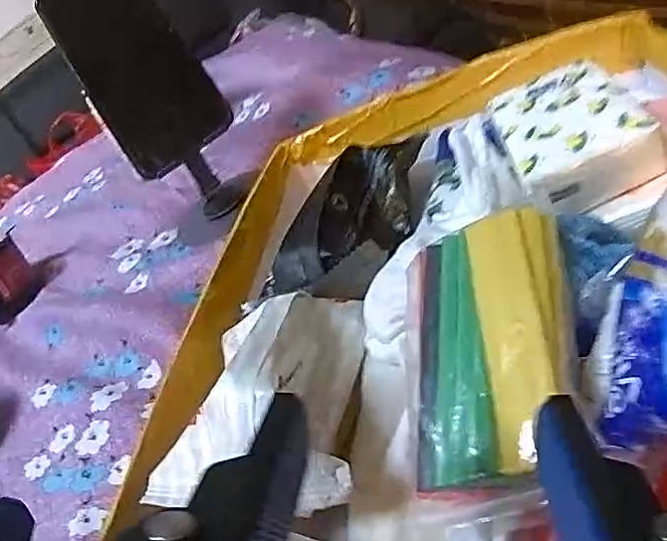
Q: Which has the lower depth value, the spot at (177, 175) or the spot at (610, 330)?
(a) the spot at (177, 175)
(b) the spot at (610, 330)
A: (b)
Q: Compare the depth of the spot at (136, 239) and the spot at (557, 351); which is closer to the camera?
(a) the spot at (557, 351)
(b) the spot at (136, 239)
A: (a)
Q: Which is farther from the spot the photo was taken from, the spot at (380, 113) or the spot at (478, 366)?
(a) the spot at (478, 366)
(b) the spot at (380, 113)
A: (b)
